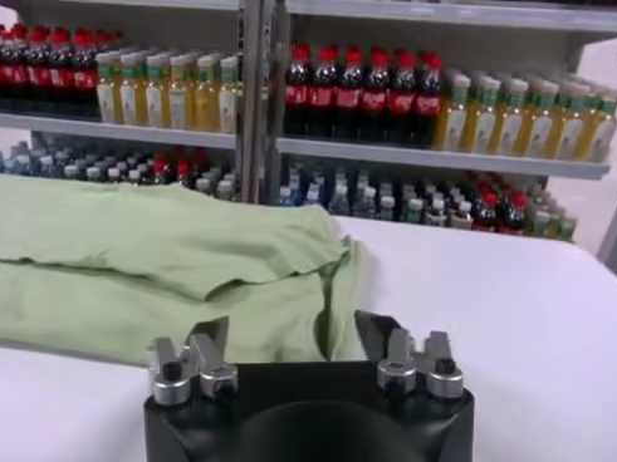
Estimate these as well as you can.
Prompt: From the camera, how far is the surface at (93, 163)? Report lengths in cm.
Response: 133.8

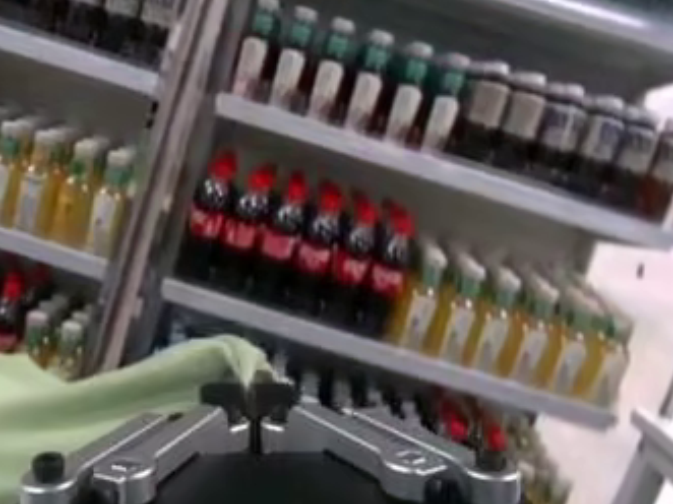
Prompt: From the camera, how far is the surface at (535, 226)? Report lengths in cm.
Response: 162.7

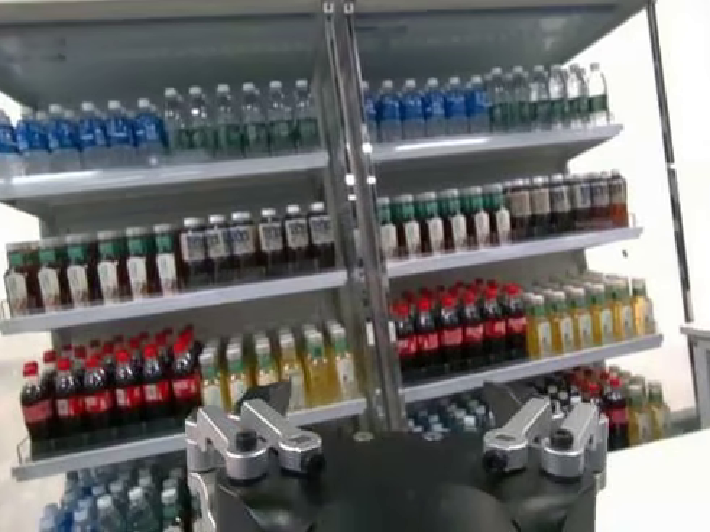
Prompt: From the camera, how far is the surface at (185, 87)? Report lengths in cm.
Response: 156.5

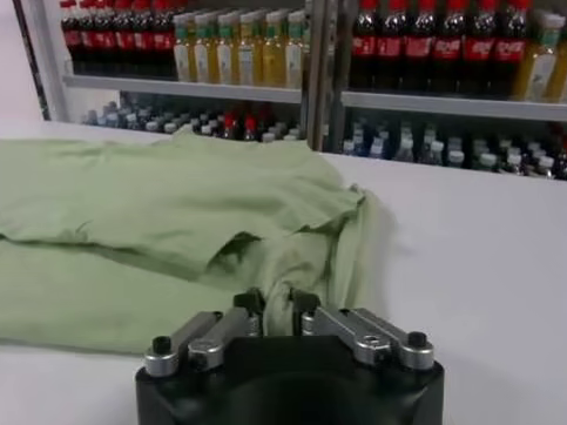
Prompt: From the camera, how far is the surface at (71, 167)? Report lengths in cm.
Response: 40.3

